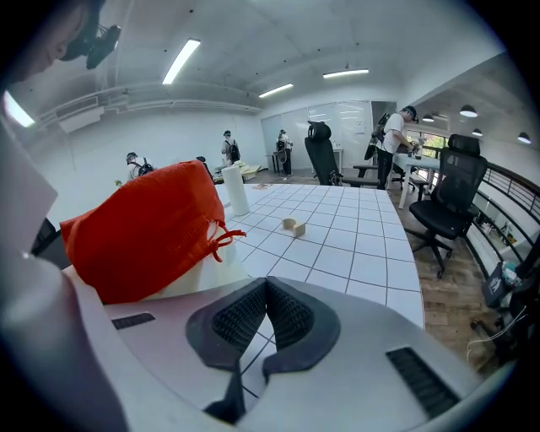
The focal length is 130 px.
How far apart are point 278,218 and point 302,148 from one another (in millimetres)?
5158

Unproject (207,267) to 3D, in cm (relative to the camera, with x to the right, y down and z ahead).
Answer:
(-5.0, 4.5, 9.5)

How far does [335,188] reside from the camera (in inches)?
21.36

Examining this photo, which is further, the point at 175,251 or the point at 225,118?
the point at 225,118

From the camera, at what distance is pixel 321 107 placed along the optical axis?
11.680 ft

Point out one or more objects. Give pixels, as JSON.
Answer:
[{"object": "orange bag-like container", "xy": [144, 232]}]

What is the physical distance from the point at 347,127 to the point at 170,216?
5214 millimetres

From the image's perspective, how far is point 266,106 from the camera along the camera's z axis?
15.020ft

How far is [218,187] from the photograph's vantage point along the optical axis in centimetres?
97.4

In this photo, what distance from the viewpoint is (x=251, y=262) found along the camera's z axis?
25.6 cm

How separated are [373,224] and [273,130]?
19.297 ft

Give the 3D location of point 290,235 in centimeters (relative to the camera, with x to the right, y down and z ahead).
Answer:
(5.6, 5.8, 31.3)

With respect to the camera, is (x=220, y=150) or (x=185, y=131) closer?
(x=185, y=131)

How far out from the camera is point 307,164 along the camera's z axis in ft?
15.914

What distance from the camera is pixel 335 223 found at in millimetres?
323

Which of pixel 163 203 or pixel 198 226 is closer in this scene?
pixel 163 203

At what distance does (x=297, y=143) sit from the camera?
183.90 inches

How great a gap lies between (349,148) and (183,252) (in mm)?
5138
